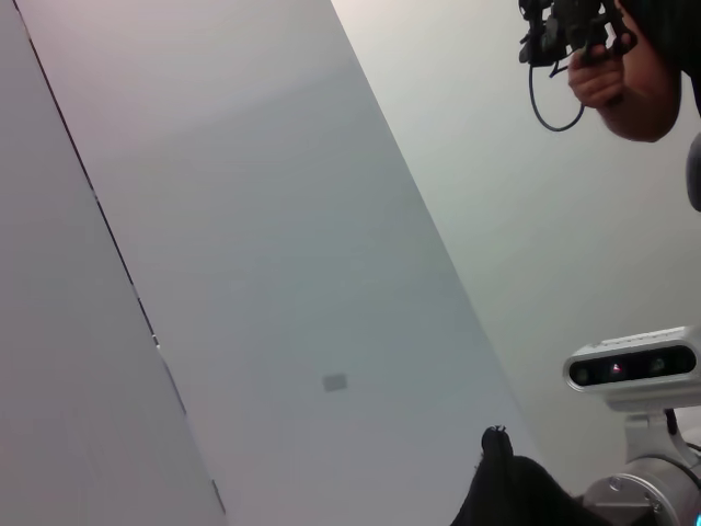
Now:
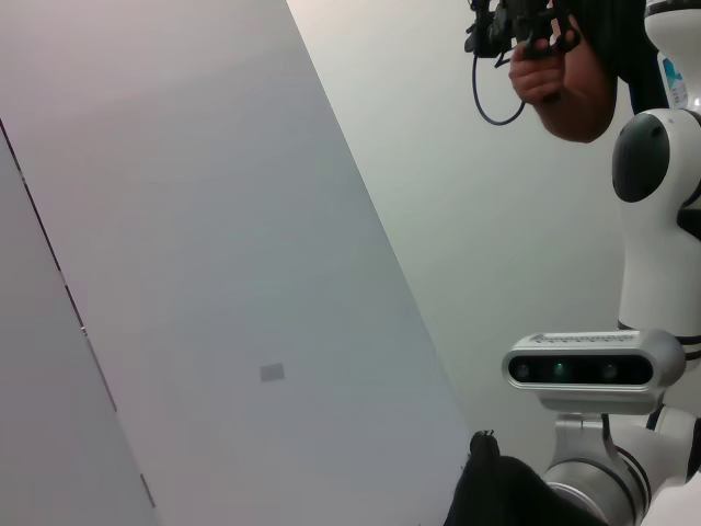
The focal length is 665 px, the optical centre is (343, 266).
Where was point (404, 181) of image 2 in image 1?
[461, 189]
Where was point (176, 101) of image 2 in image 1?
[239, 122]
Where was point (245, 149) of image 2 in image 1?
[304, 166]
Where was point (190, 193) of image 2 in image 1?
[252, 209]
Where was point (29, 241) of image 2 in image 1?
[105, 259]
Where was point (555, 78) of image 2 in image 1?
[616, 80]
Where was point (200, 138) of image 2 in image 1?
[262, 157]
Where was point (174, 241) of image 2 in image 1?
[239, 256]
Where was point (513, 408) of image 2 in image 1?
[578, 417]
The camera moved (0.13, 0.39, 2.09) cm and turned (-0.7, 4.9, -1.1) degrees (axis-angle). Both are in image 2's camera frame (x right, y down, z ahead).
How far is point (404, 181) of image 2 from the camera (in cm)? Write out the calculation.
Match in image 1: (461, 189)
Lens distortion: small
With the camera's turn undone = (461, 189) rotated by (0.7, -4.9, 1.1) degrees = (405, 183)
Disparity in y = 183 - 181 = 2 px, too small to triangulate
Depth by eye ≈ 183.3 cm
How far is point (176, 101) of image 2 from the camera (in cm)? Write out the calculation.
Match in image 1: (239, 122)
Lens distortion: small
With the camera's turn undone = (239, 122) rotated by (0.7, -4.9, 1.1) degrees = (182, 108)
Disparity in y = 108 - 101 = 7 px, too small to triangulate
Depth by eye ≈ 91.1 cm
